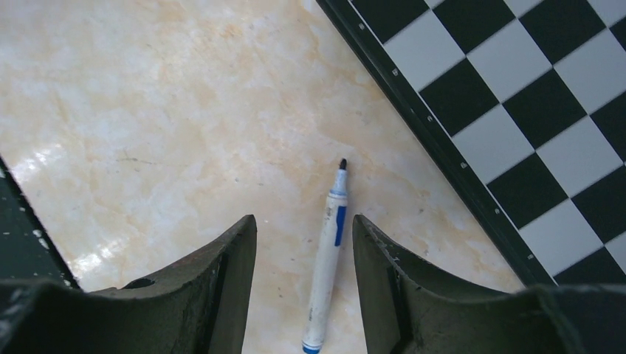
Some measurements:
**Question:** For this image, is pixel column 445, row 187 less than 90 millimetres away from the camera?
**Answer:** no

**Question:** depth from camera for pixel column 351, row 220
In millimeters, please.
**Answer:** 227 millimetres

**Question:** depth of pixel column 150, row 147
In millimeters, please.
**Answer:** 238 millimetres

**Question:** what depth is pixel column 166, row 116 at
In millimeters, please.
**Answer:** 235 millimetres

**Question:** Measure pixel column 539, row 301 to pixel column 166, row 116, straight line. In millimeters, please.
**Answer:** 248 millimetres

